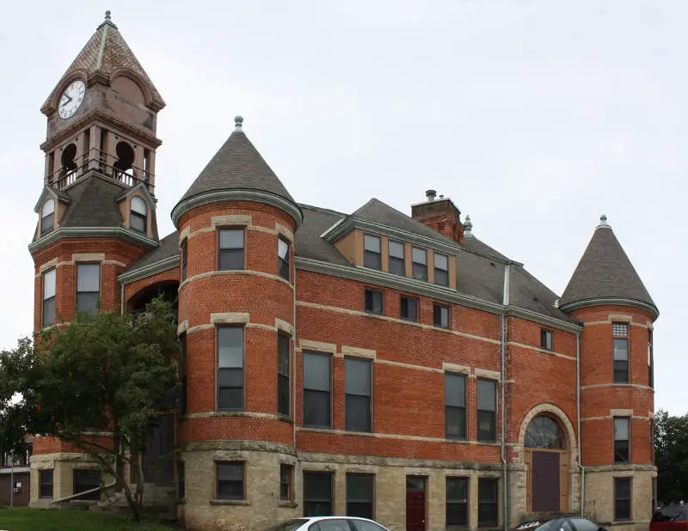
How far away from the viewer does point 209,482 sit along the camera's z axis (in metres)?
28.5

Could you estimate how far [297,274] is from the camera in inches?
1300

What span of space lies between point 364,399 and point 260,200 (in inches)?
333

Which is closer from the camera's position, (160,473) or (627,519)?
(160,473)

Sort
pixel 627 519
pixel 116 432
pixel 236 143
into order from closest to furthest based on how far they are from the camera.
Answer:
pixel 116 432 < pixel 236 143 < pixel 627 519

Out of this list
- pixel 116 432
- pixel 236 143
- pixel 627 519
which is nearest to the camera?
pixel 116 432

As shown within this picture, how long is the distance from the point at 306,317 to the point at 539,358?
481 inches

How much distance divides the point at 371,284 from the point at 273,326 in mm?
5806

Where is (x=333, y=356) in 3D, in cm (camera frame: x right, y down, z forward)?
(-38, 322, 3331)

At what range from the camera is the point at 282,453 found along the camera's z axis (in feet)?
97.1

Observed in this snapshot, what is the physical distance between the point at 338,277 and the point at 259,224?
4.53 m

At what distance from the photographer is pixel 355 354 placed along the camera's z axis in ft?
111

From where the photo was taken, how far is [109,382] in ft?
92.1

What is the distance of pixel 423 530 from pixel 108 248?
631 inches

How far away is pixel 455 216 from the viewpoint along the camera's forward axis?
1909 inches

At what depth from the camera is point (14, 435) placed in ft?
93.9

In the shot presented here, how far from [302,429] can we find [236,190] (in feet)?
27.6

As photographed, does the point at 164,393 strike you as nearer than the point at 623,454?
Yes

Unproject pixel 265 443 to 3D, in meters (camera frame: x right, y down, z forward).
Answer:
(-2.43, 5.52, 29.05)

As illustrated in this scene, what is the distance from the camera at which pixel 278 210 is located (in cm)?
3134

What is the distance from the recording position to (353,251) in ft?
115

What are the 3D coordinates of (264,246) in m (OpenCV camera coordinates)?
(-2.60, -0.63, 30.69)

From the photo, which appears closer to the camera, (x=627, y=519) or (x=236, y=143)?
(x=236, y=143)
